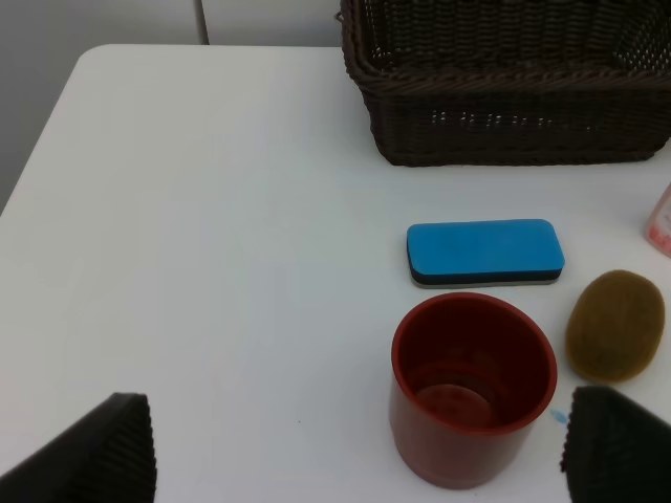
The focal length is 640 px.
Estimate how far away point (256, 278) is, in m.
0.481
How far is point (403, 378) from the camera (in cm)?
33.9
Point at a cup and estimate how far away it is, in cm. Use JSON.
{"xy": [474, 364], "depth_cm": 40.3}
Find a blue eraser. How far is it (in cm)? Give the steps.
Position in the image: (457, 254)
Edges: (408, 255), (560, 250)
Size in pixels = sqrt((560 - 408)^2 + (255 - 250)^2) = 152 px
Physical size ≈ 11.4 cm
Depth = focal length * physical size / size in pixels = 640 * 11.4 / 152 = 48.0 cm
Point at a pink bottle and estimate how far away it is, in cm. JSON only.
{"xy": [657, 230], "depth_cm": 49.8}
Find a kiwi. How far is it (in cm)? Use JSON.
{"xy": [615, 324], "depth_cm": 40.5}
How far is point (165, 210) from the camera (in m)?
0.528
